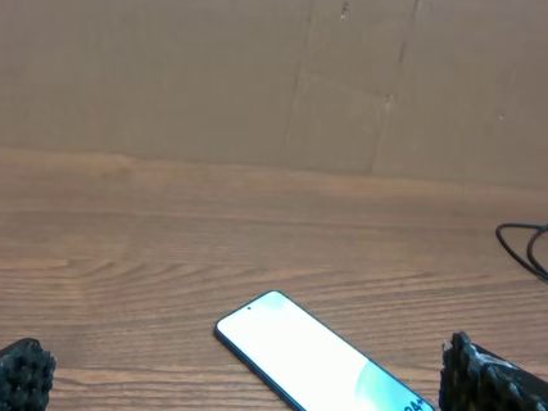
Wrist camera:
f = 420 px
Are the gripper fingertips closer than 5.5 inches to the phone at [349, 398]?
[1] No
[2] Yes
[1] No
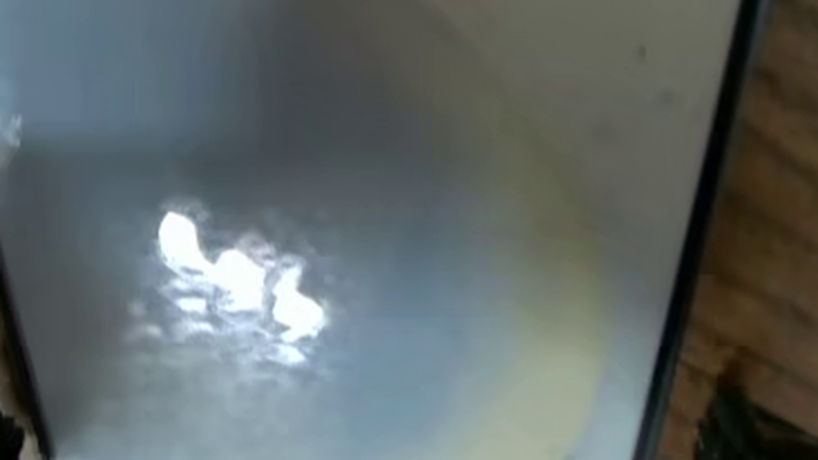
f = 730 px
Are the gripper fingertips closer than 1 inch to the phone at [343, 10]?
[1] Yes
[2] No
[2] No
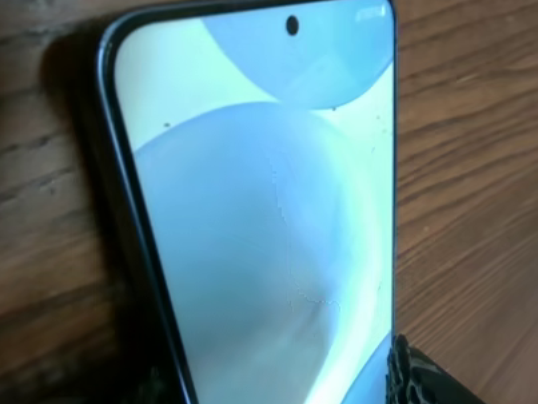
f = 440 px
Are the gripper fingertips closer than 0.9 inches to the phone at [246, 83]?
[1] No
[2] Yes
[1] No
